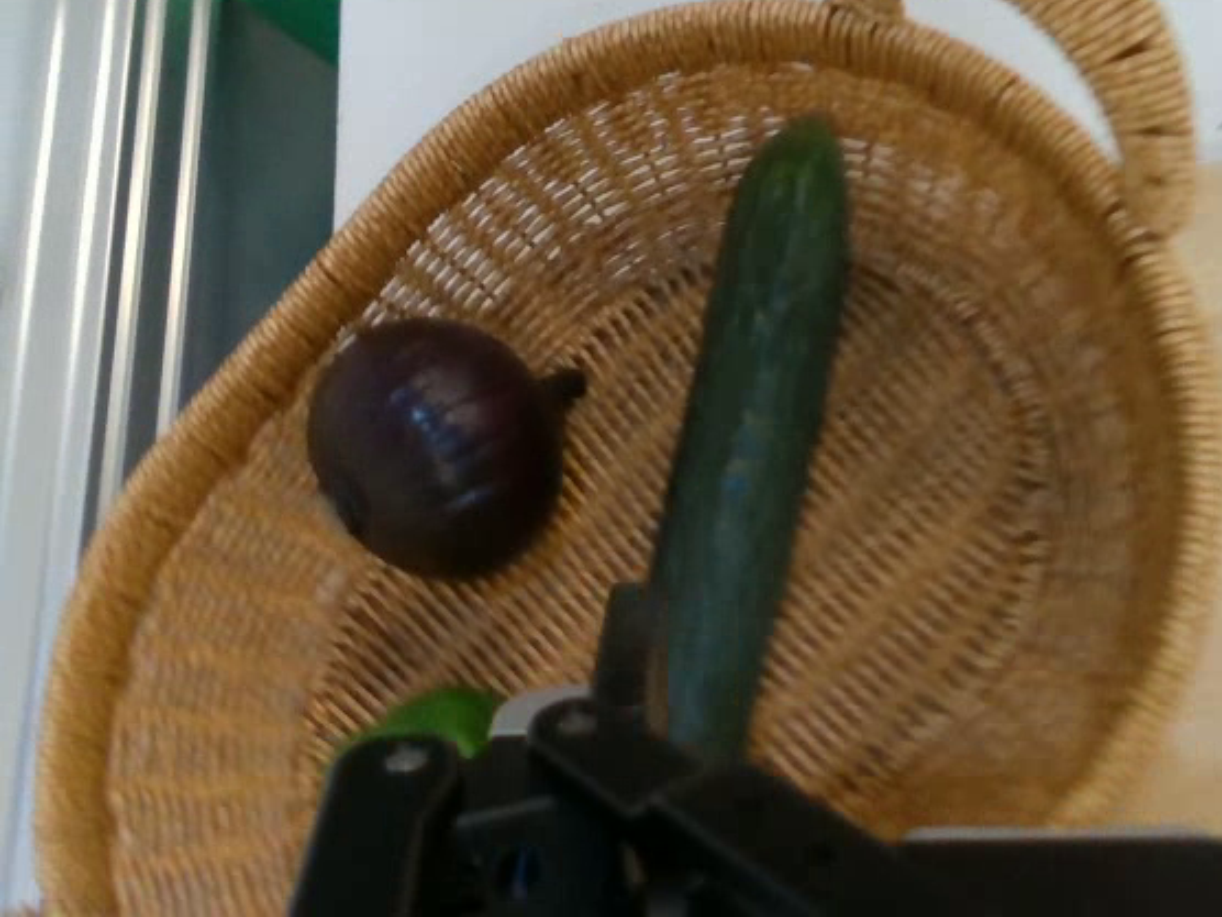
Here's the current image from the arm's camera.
Input: In a left-right flipped copy of this picture, which side would the onion be on relative to the cucumber, right or left?
Output: right
Input: Which would survive longer if the image were gradually cropped from the left: the onion or the cucumber?
Output: the cucumber
